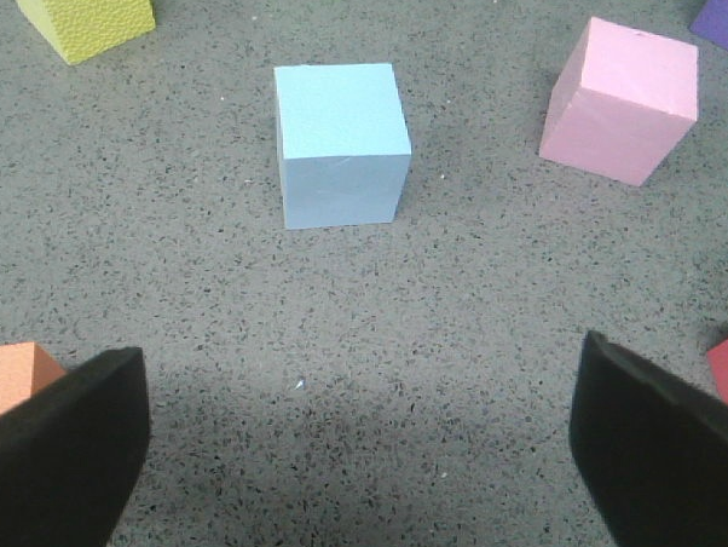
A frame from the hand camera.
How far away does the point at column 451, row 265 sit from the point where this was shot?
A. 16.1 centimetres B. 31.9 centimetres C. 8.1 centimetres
B
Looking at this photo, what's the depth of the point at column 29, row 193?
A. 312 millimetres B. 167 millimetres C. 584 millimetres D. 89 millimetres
A
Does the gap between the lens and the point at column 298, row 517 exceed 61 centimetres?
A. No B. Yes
A
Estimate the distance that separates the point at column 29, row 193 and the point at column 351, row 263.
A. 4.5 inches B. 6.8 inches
B
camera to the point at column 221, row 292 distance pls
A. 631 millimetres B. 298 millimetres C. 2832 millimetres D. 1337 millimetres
B
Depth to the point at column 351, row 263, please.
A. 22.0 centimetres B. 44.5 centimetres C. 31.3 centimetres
C
